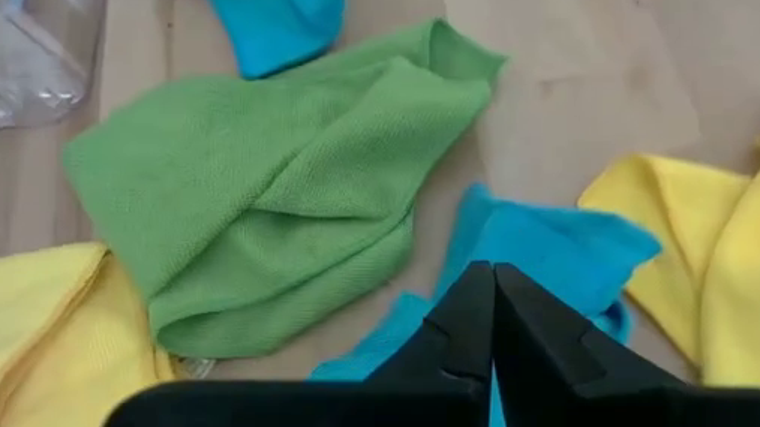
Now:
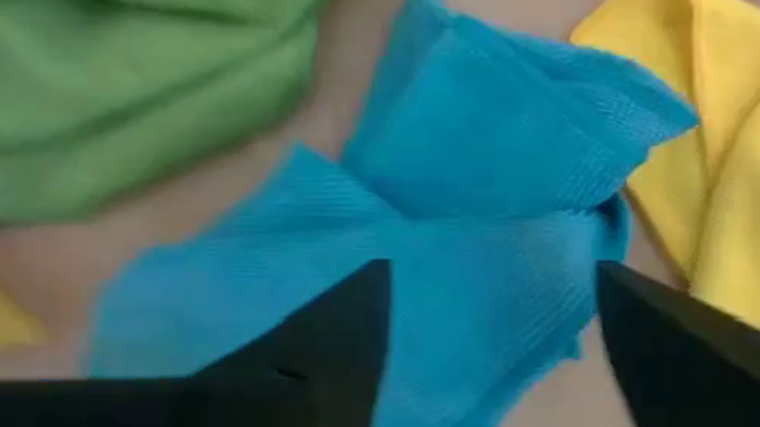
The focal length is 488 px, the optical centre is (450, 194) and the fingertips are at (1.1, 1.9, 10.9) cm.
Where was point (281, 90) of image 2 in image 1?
[395, 258]
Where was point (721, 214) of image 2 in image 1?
[710, 314]
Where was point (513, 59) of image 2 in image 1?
[536, 224]
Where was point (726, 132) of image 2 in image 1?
[702, 256]
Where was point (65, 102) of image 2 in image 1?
[270, 278]
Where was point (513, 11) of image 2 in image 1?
[536, 190]
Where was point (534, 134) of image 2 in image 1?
[556, 269]
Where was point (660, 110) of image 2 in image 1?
[631, 247]
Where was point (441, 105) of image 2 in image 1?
[496, 257]
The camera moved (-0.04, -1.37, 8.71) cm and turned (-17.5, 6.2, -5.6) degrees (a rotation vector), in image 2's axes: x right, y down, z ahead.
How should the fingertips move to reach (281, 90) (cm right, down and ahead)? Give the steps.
Match in image 1: (395, 258)
Lens distortion: small
Without the rotation = (395, 258) rotated by (17.5, -6.2, 5.6) degrees = (341, 99)
Parallax in x = 341 - 281 = 60 px
Pixels from centre = 341 - 450 = -109 px
Depth = (focal length * move right - pixels from centre * move ahead) / parallax = (488 * (-0.04) - (-109) * 8.71) / 60 = (-19.52 - (-949.39)) / 60 = 929.87 / 60 = 15.5 cm
Right of the camera = (x - centre x) * depth / focal length = (281 - 450) * 15.5 / 488 = -5.4 cm
Down from the camera = (y - centre y) * depth / focal length = (90 - 194) * 15.5 / 488 = -3.3 cm
Offset = (right, down, depth) - fingertips = (-5.4, -3.3, 15.5) - (1.1, 1.9, 10.9) = (-6.5, -5.2, 4.6) cm
If I closed now, would that point be between the fingertips? no
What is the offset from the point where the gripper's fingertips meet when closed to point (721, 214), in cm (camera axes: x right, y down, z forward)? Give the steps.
Match in image 1: (710, 314)
Lens distortion: small
Without the rotation = (710, 314) rotated by (17.5, -6.2, 5.6) degrees = (634, 181)
Parallax in x = 634 - 721 = -87 px
Pixels from centre = 634 - 450 = 184 px
Depth = (focal length * move right - pixels from centre * move ahead) / parallax = (488 * (-0.04) - 184 * 8.71) / (-87) = (-19.52 - 1602.64) / (-87) = -1622.16 / (-87) = 18.6 cm
Right of the camera = (x - centre x) * depth / focal length = (721 - 450) * 18.6 / 488 = 10.3 cm
Down from the camera = (y - centre y) * depth / focal length = (214 - 194) * 18.6 / 488 = 0.8 cm
Offset = (right, down, depth) - fingertips = (10.3, 0.8, 18.6) - (1.1, 1.9, 10.9) = (9.2, -1.1, 7.7) cm
If I closed now, would that point be between the fingertips? no
